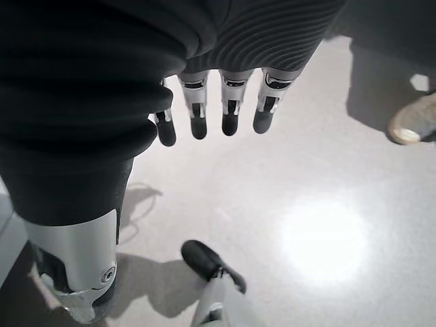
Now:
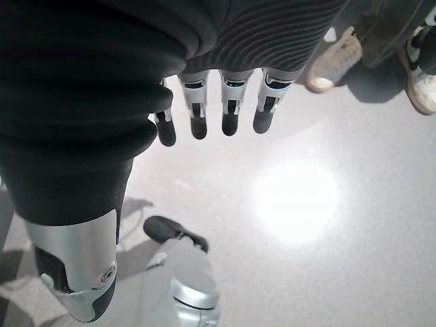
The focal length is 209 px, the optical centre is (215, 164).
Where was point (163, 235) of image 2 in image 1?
[199, 262]
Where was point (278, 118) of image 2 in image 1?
[348, 163]
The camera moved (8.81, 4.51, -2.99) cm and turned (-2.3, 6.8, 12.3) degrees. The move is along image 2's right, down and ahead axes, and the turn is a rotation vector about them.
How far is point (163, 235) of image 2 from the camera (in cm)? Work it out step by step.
Match in image 1: (199, 262)
Lens distortion: small
Without the rotation = (199, 262) rotated by (2.3, -6.8, -12.3) degrees = (195, 257)
Shift in x = 195 − 163 = 32 px
Pixels from centre = 195 − 215 = -20 px
Depth = (focal length × move right − pixels from centre × move ahead) / shift = (209 × 8.81 − (-20) × (-2.99)) / 32 = (1841.29 − 59.8) / 32 = 1781.49 / 32 = 55.7 cm
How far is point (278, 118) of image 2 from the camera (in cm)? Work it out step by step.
Match in image 1: (348, 163)
Lens distortion: small
Without the rotation = (348, 163) rotated by (2.3, -6.8, -12.3) degrees = (312, 131)
Shift in x = 312 − 278 = 34 px
Pixels from centre = 312 − 215 = 97 px
Depth = (focal length × move right − pixels from centre × move ahead) / shift = (209 × 8.81 − 97 × (-2.99)) / 34 = (1841.29 − (-290.03)) / 34 = 2131.32 / 34 = 62.7 cm
